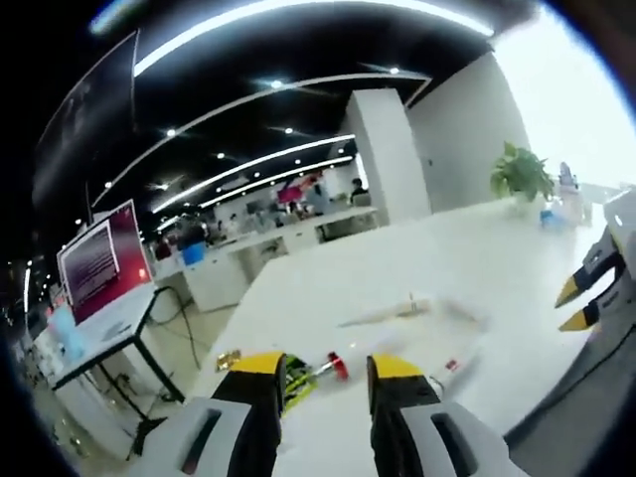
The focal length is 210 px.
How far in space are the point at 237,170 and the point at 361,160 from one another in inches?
126.03

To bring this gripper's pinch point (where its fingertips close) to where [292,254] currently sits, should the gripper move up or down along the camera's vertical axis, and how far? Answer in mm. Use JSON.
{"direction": "up", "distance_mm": 78}

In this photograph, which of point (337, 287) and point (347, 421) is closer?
point (347, 421)

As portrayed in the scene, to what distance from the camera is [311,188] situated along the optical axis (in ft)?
14.521

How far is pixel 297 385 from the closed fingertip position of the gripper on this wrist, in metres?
0.214

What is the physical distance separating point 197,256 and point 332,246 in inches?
97.51

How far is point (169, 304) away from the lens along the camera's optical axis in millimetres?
2739

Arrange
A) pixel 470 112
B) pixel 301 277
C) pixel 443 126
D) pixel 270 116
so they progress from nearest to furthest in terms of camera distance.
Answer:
pixel 301 277 → pixel 470 112 → pixel 443 126 → pixel 270 116

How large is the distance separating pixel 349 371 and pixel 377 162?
9.266 feet

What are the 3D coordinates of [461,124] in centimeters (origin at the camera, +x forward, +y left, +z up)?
(202.7, -184.4, 187.0)

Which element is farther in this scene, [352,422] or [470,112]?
[470,112]

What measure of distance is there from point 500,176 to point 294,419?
124.5cm

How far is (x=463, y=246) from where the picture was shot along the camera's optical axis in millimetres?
595

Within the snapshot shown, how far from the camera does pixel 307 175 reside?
4.931 metres

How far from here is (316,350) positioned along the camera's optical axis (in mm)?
358

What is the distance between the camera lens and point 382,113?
2.388 metres

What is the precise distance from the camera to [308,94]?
8.292ft

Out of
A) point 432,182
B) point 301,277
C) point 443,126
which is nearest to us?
point 301,277

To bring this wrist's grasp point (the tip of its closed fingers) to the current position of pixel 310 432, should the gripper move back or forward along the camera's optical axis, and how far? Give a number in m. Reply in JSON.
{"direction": "forward", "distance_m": 0.070}

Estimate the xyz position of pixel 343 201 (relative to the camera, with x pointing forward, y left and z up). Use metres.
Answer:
(4.245, -0.312, 1.211)

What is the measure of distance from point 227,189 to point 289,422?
5702 millimetres

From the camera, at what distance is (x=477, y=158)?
6.669 feet

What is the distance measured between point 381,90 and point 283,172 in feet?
10.584

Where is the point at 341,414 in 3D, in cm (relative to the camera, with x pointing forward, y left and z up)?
(21.3, -1.6, -19.5)

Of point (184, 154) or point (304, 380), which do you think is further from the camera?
point (184, 154)

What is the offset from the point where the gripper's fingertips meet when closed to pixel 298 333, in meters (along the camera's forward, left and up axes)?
(0.300, 0.060, -0.105)

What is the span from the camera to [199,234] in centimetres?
443.8
